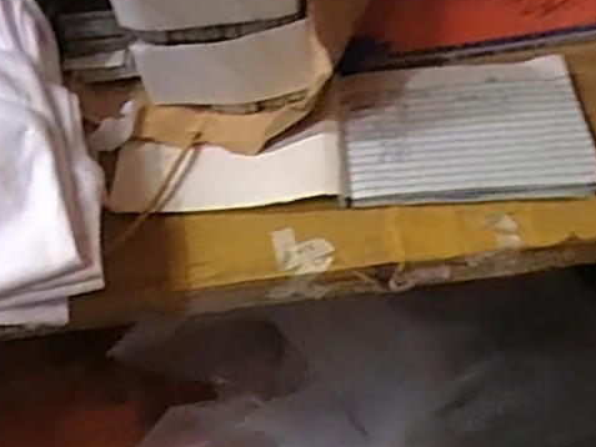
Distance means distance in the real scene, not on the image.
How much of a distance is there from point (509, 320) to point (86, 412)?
76.0cm

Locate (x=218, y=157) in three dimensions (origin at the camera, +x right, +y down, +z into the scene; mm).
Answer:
(-49, -40, 467)

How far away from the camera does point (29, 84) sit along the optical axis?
0.41 meters

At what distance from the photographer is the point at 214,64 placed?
1.493 ft

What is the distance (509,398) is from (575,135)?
0.43 meters

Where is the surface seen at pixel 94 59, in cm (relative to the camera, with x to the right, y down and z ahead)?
(-12.9, -10.4, 48.4)

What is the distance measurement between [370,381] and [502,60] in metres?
0.45

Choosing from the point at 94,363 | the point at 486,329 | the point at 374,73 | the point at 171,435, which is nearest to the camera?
the point at 374,73

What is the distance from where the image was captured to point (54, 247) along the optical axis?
1.180 ft

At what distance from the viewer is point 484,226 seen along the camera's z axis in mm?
428

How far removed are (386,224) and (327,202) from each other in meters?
0.04

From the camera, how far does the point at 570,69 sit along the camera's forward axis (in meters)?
0.49

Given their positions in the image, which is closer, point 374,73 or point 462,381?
point 374,73

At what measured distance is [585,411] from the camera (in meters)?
0.81

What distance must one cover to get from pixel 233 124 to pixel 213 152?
23mm

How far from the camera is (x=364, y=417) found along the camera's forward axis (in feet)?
2.78

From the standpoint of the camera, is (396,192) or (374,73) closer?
(396,192)

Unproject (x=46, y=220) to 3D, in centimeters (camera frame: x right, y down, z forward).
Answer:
(-11.9, -0.2, 36.6)

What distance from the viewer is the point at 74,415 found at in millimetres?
1256

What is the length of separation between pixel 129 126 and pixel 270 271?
0.14 meters

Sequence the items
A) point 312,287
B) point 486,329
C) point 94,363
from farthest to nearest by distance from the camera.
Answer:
1. point 94,363
2. point 486,329
3. point 312,287

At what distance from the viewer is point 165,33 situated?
17.29 inches

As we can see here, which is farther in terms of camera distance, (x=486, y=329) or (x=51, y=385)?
(x=51, y=385)
